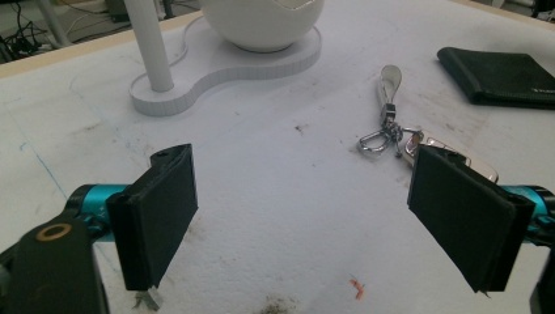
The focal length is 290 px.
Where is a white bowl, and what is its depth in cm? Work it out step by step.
Pixel: (262, 24)
Opposite edges: (212, 26), (312, 26)
Span in pixels = 312 - 212 = 100 px
True span: about 10.2 cm
Distance from the camera = focal length * true span / span in pixels = 290 * 10.2 / 100 = 29.6 cm
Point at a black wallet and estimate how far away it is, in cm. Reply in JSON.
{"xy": [501, 79], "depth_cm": 30.6}
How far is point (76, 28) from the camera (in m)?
1.726
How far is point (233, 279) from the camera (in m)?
0.160
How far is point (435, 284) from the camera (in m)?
0.164
